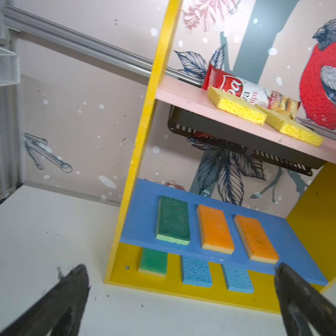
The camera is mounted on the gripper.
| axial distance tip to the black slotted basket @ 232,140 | 33.6 cm |
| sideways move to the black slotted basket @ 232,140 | right 12.2 cm |
